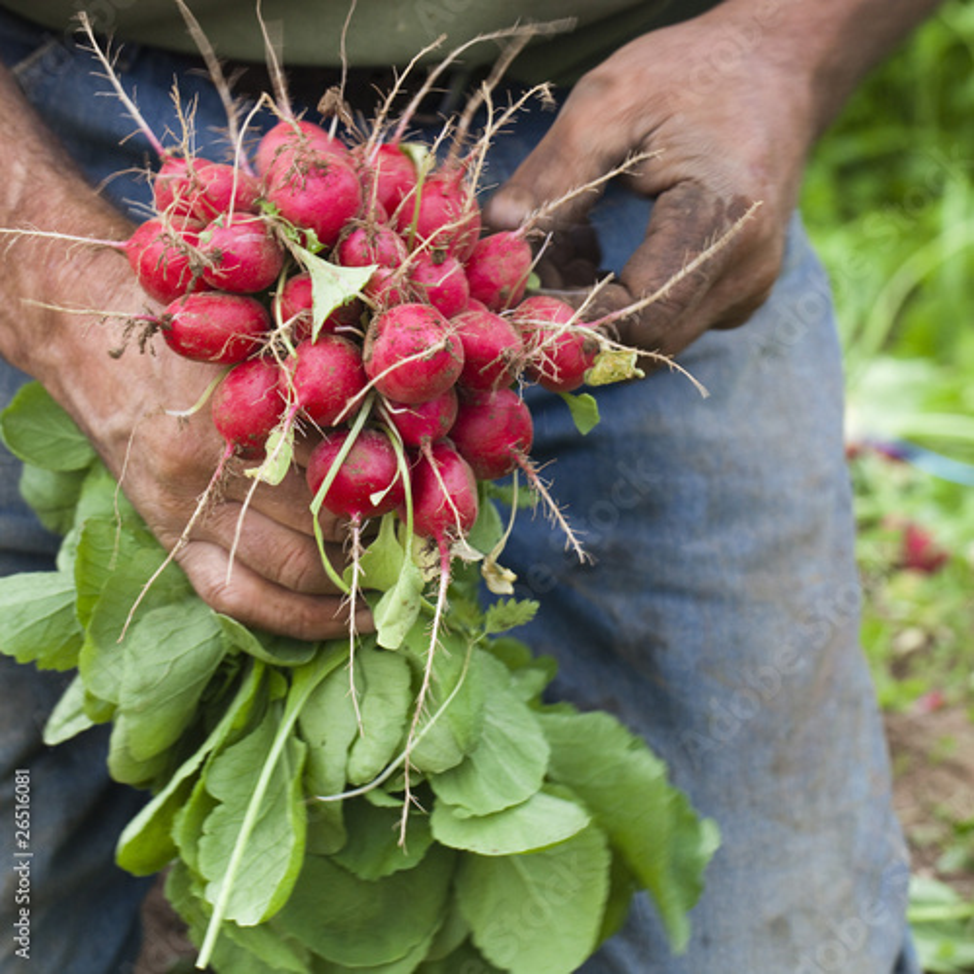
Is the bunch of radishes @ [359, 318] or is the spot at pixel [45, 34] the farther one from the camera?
The spot at pixel [45, 34] is further away.
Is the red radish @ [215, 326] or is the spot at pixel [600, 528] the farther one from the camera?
The spot at pixel [600, 528] is further away.
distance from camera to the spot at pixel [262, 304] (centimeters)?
Roughly 48.7 cm from the viewpoint.
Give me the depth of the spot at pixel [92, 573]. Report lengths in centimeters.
53.1 cm, roughly.
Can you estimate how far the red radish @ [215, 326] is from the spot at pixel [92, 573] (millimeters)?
They're about 106 mm apart.
